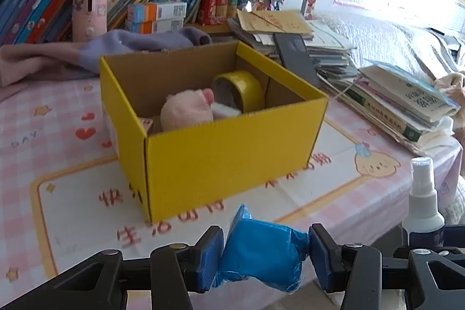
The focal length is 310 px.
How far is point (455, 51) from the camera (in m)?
2.021
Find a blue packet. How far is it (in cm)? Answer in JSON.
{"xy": [266, 251], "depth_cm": 13.1}
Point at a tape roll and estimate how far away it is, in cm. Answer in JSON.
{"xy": [238, 89], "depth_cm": 46.2}
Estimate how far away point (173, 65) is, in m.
0.455
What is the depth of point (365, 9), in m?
1.480
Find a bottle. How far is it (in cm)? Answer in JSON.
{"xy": [422, 225], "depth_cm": 19.7}
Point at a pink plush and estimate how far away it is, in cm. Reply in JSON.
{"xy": [187, 108], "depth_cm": 39.0}
